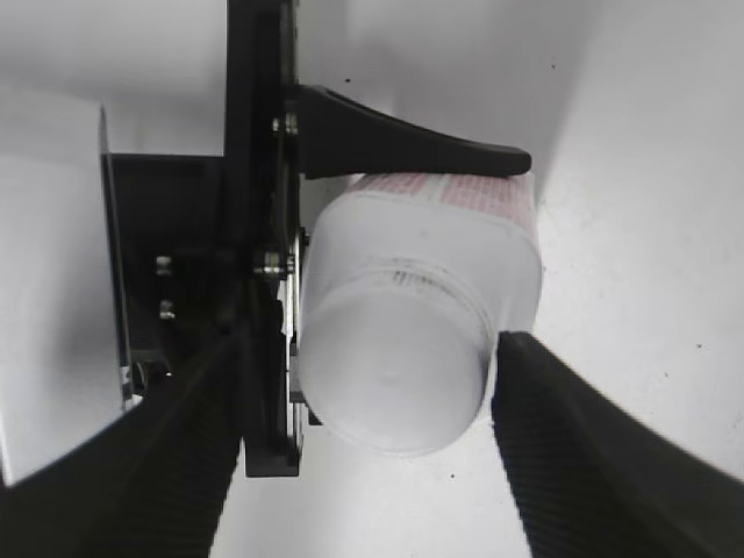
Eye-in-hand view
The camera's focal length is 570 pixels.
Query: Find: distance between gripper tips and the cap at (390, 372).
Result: 1.1 cm
